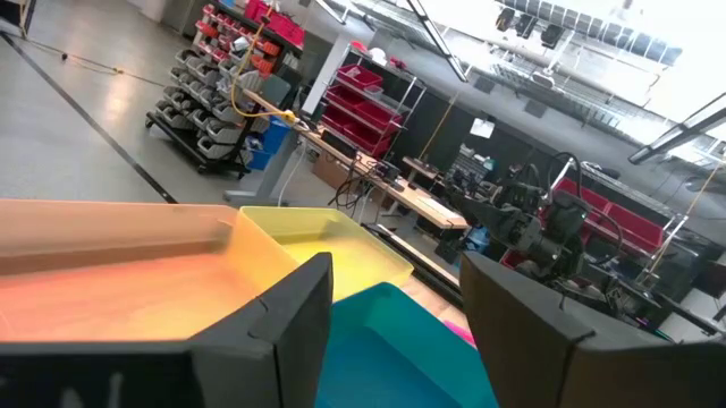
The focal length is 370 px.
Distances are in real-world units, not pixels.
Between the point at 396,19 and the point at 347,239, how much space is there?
5.059 meters

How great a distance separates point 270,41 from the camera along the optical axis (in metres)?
2.860

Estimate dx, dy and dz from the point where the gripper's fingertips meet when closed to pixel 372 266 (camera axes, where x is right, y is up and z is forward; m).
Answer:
(0.001, -0.087, 0.544)

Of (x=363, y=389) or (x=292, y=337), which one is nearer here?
(x=292, y=337)

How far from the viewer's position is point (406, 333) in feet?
1.592

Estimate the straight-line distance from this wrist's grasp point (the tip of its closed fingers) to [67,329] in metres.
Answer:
0.297

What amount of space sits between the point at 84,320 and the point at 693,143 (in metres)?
5.592

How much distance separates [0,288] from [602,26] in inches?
179.40

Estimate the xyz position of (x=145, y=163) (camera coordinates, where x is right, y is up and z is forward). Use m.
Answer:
(-1.607, 0.319, 2.658)

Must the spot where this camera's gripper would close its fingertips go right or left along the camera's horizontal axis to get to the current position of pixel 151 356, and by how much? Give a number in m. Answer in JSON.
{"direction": "left", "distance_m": 0.031}

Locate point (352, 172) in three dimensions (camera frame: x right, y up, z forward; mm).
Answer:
(-85, 212, 2255)

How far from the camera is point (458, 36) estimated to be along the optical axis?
4.823 metres

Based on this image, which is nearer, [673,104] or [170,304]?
[170,304]

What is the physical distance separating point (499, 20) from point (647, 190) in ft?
8.719

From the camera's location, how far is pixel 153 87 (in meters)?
4.505

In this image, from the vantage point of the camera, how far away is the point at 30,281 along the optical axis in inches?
11.52

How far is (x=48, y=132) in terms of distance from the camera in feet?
7.667

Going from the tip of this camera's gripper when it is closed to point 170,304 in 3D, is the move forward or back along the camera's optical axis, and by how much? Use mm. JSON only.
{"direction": "forward", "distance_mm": 241}

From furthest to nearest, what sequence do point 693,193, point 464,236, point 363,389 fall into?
point 693,193
point 464,236
point 363,389

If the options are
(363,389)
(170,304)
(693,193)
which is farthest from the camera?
(693,193)

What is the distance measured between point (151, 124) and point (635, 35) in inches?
182.92

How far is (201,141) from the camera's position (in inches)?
119.54

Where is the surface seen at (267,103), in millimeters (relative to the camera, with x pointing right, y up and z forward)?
(-716, 751, 2652)

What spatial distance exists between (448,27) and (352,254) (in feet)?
15.626

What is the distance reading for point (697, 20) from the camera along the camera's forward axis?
10.186 ft

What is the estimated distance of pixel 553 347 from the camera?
0.209 feet

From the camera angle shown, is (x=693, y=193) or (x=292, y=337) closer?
(x=292, y=337)
